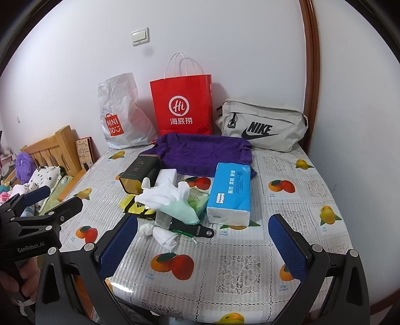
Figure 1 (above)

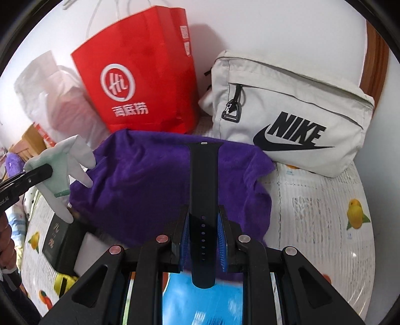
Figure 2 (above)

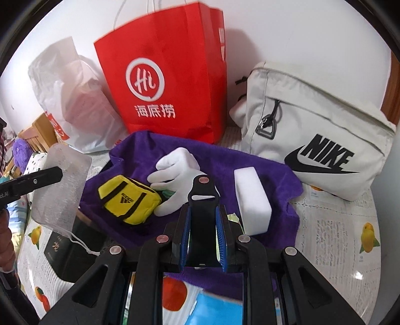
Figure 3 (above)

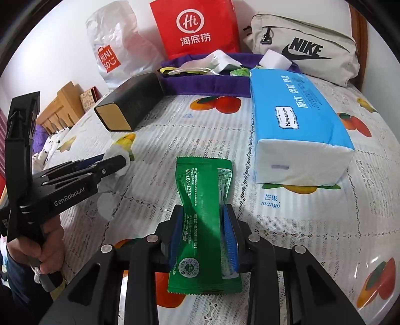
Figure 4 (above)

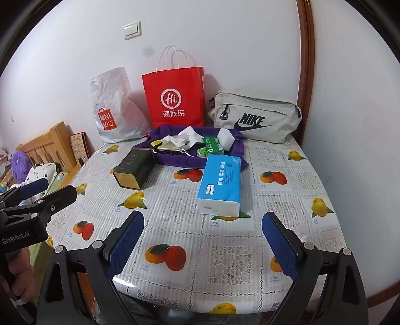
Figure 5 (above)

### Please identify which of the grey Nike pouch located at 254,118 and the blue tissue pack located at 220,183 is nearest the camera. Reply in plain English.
Pretty sure it's the blue tissue pack.

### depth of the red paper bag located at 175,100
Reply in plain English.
552 millimetres, roughly.

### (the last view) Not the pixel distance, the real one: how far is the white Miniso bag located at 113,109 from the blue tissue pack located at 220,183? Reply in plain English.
They're about 503 millimetres apart.

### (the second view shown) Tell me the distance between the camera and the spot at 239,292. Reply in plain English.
Somewhere near 110 millimetres.

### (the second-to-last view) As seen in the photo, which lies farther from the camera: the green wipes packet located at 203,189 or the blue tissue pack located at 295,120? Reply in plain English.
The green wipes packet is more distant.

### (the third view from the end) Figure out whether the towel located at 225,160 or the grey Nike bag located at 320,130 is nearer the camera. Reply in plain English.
the grey Nike bag

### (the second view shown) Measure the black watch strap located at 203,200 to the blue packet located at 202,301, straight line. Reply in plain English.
~103 millimetres

